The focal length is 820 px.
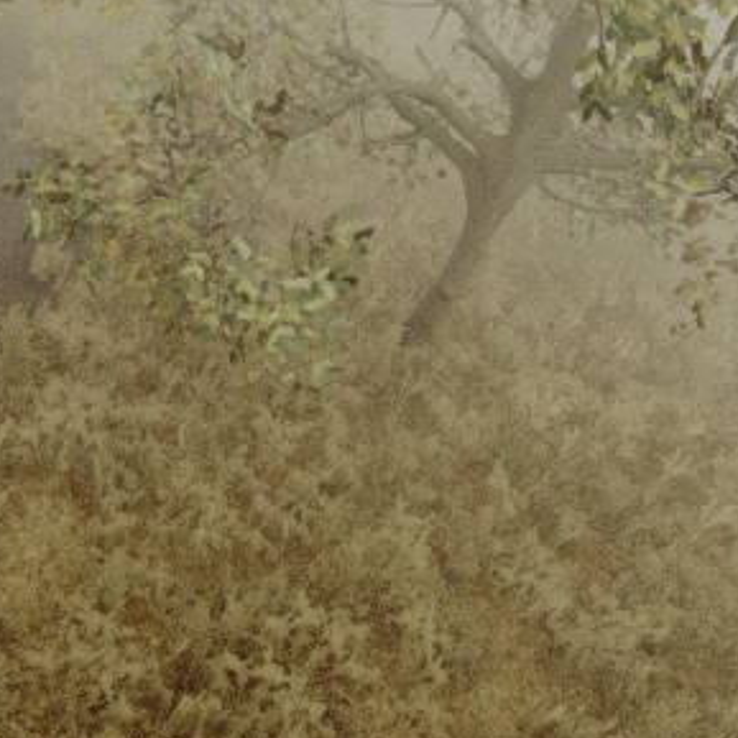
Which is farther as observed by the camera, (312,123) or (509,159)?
(509,159)

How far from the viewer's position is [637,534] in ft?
22.7

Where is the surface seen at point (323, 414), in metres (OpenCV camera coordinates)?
(-0.39, 0.33, 6.60)

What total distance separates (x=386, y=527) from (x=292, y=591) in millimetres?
845

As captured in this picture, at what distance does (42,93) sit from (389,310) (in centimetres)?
482

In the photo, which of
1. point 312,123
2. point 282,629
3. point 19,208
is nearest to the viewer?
point 282,629

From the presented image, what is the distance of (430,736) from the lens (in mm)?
5124

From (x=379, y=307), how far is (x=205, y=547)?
302cm

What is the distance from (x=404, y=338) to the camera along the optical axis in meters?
7.72

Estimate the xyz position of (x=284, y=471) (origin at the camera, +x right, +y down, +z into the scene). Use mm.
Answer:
(-678, 756, 6428)

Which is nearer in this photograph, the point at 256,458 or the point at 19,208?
the point at 256,458

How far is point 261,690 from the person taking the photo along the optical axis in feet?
15.3

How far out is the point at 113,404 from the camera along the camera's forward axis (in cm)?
592

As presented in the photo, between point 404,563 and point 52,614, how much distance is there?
226 cm

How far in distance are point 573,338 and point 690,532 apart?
2.53 m

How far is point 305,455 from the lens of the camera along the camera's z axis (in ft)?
21.7

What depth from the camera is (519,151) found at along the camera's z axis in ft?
21.5

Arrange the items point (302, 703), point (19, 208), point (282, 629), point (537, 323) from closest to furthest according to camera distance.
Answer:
1. point (302, 703)
2. point (282, 629)
3. point (19, 208)
4. point (537, 323)

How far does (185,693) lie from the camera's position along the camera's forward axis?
4.91 metres

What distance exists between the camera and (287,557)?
19.3ft

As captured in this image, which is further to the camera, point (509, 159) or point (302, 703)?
point (509, 159)

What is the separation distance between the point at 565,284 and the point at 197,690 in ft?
23.0

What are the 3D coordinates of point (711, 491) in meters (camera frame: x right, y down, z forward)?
(2.86, 0.98, 7.33)
